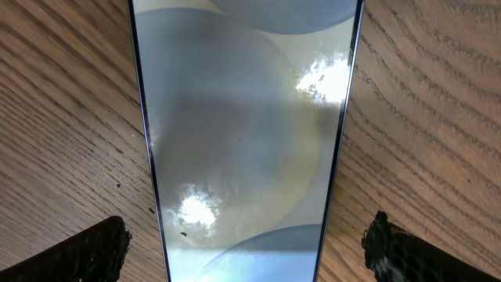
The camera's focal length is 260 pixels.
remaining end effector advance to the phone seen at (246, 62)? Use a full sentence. To be level with the phone seen at (246, 62), the gripper must still advance 1.9 centimetres.
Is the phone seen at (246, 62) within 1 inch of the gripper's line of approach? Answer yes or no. No.
